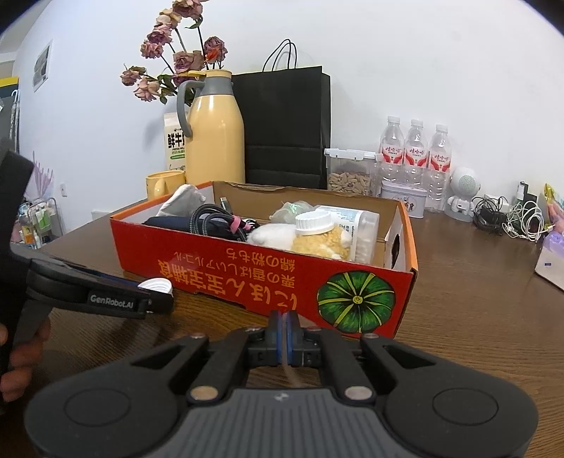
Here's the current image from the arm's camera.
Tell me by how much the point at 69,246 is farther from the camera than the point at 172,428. Around 32 cm
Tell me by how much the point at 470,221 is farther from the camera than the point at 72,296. Around 42 cm
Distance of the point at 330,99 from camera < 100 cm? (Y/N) Y
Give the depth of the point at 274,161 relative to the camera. Around 61 cm
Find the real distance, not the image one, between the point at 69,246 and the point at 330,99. Around 65 cm
